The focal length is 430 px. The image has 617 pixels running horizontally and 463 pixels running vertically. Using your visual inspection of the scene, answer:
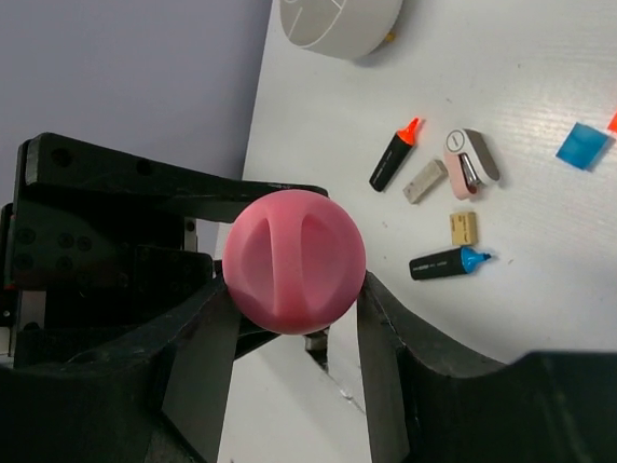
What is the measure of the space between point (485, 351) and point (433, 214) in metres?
0.149

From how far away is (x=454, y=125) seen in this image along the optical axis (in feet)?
1.430

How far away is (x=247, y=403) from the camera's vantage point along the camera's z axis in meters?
0.821

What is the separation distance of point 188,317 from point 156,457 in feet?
0.103

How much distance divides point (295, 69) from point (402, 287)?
394mm

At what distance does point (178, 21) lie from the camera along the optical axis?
2.305 ft

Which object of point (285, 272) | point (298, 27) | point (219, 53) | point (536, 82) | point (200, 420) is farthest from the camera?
point (219, 53)

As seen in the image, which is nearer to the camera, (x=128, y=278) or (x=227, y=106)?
(x=128, y=278)

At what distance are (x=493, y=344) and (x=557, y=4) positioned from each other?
0.309 metres

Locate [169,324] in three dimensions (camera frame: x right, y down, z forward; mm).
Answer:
(-31, 21, 94)

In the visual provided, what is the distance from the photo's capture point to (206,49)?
2.442 feet

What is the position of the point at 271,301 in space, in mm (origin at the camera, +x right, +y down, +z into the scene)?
(-11, 20, 121)

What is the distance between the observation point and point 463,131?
1.306 feet

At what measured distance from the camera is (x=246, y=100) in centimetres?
81.8

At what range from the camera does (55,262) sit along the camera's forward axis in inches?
6.79

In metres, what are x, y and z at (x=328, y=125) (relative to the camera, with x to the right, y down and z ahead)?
(0.029, -0.152, 0.608)

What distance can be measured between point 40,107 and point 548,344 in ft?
2.421

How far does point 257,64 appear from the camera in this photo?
0.803m

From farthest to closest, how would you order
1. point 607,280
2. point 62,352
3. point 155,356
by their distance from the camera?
point 607,280 > point 62,352 > point 155,356

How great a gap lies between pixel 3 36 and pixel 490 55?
64.1 centimetres

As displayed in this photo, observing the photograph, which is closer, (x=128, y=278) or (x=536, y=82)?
(x=128, y=278)

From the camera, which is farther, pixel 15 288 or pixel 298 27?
pixel 298 27

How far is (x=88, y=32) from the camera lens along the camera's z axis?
2.107ft
